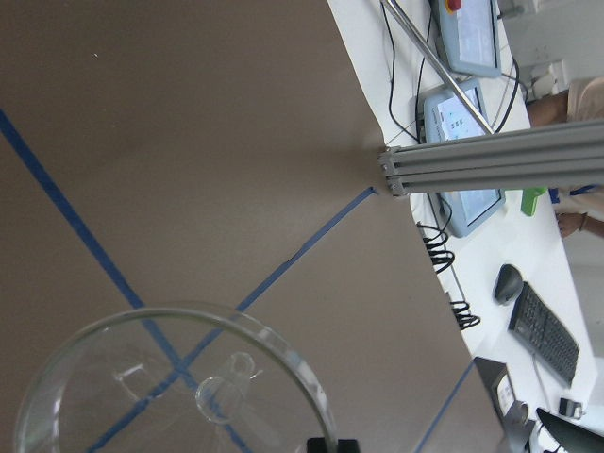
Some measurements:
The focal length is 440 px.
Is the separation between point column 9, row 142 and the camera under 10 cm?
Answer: no
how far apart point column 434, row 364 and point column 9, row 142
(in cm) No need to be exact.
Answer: roughly 65 cm
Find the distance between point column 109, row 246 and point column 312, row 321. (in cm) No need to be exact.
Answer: roughly 26 cm
